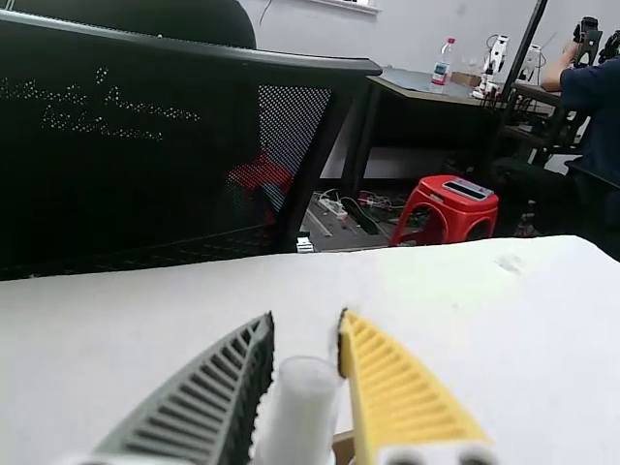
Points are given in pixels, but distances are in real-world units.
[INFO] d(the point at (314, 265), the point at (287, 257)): 0.030 metres
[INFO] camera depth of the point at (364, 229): 1.922 metres
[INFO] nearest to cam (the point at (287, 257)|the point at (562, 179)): the point at (287, 257)
